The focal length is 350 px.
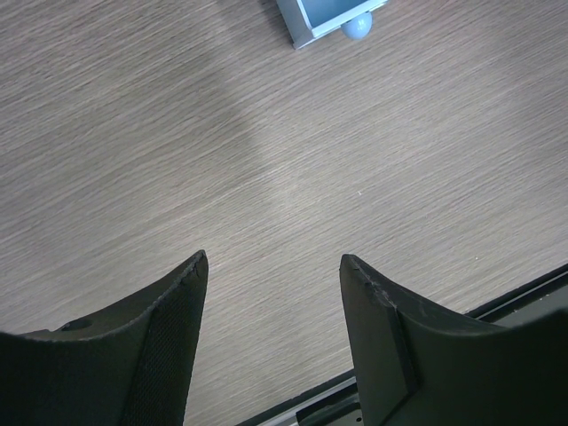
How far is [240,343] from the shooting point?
32.6 cm

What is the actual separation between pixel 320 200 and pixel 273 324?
0.126 meters

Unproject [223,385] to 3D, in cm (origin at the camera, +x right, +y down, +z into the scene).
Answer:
(-6.0, 16.7, 34.0)

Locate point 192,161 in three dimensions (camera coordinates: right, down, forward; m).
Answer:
(-0.071, -0.040, 0.265)

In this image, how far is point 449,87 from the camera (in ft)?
0.912

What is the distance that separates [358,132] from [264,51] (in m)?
0.094

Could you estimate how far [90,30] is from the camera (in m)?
0.227

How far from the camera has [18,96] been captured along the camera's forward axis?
0.233 m

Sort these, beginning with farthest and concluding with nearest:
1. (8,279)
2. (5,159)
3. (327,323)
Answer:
(327,323), (8,279), (5,159)

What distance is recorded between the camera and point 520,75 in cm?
28.4

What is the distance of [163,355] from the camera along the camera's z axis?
3.55 inches

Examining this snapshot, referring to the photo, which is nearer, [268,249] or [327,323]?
[268,249]

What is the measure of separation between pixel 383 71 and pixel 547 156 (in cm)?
17.9

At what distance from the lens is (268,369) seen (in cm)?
34.2

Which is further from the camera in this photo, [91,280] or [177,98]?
[91,280]

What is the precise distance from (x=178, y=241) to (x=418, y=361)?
0.243 metres

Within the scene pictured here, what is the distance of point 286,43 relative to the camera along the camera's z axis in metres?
0.249
